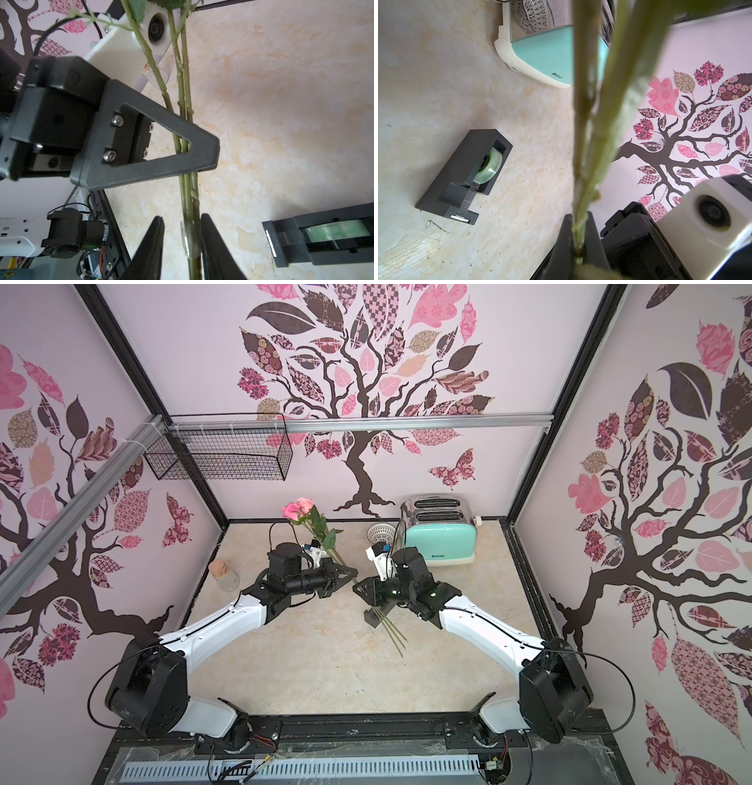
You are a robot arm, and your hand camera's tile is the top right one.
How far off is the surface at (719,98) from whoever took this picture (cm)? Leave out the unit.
52.6
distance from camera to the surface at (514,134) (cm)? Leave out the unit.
34.9
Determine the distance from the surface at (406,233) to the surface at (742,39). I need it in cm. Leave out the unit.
94.5
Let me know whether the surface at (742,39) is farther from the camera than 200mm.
yes
